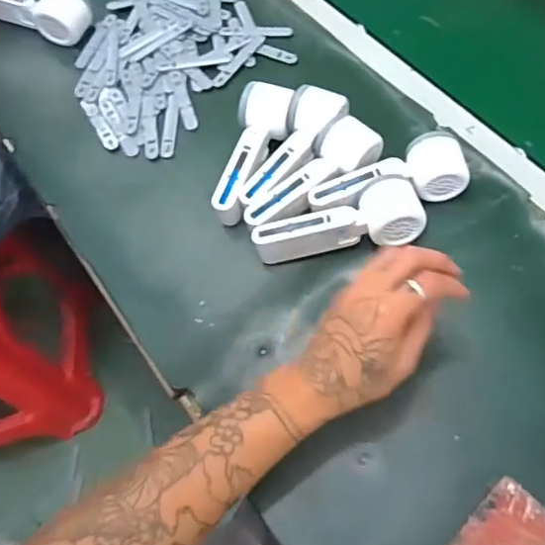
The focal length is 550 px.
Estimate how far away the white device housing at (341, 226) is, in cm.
56.1
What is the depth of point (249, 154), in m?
0.57
